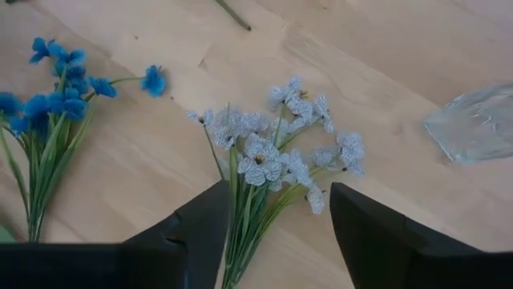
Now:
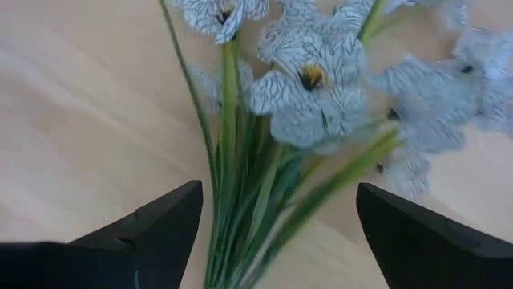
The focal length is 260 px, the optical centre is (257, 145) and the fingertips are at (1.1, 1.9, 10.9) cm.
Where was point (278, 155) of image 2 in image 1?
[251, 191]
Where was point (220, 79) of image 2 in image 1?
[229, 161]
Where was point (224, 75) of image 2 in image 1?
[230, 159]
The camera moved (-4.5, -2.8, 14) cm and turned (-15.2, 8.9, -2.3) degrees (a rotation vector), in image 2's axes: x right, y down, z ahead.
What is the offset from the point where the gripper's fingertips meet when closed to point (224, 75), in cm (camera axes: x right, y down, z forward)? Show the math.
Same point in image 1: (230, 159)
Lens distortion: small, but the parallax is too slight for a reliable depth
Depth ~ 11.4 cm
Right of the camera = (x - centre x) * depth / focal length = (224 - 257) * 11.4 / 260 = -1.4 cm
Down from the camera = (y - centre y) * depth / focal length = (75 - 145) * 11.4 / 260 = -3.1 cm
From the fingertips = (right, down, depth) - fingertips = (-1.4, -3.1, 11.4) - (1.1, 1.9, 10.9) = (-2.5, -5.0, 0.5) cm
Between the fingers? no
